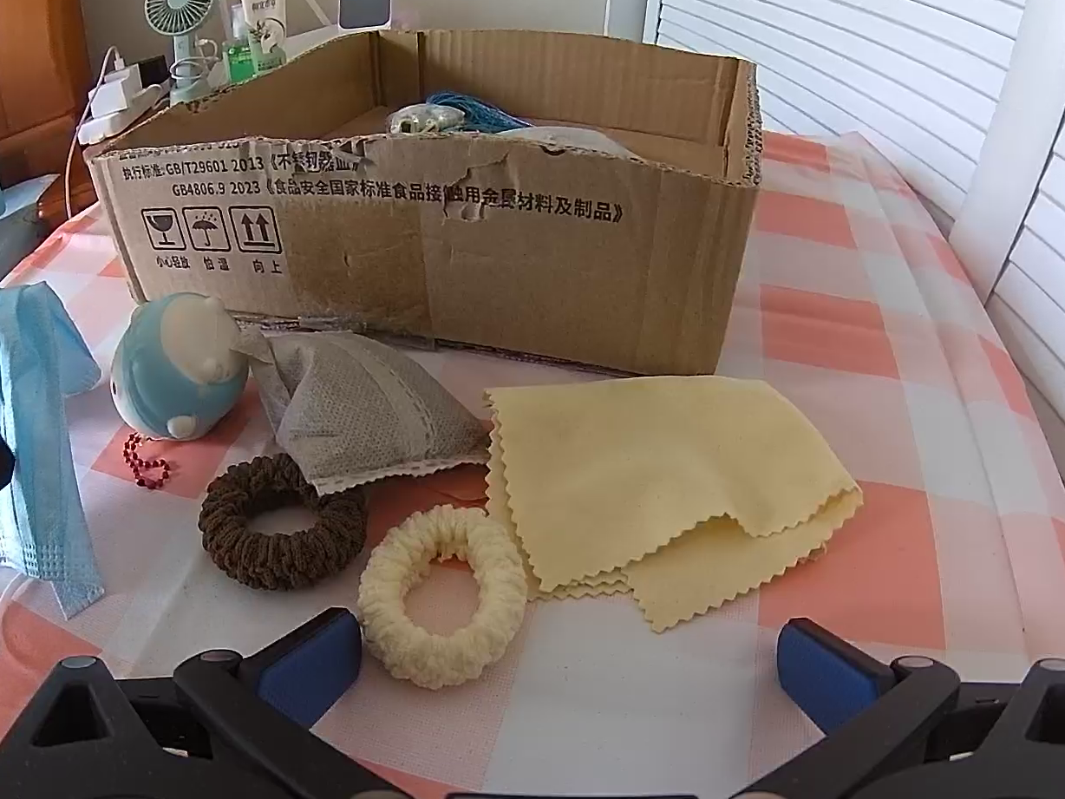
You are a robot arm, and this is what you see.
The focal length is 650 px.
Tell me how wide the yellow cloth at 682,492 is. Answer: about 100 mm
How far away from the viewer does the cream scrunchie at 446,532 sit? Answer: about 161 mm
Find the depth of the yellow cloth at 682,492. Answer: about 174 mm
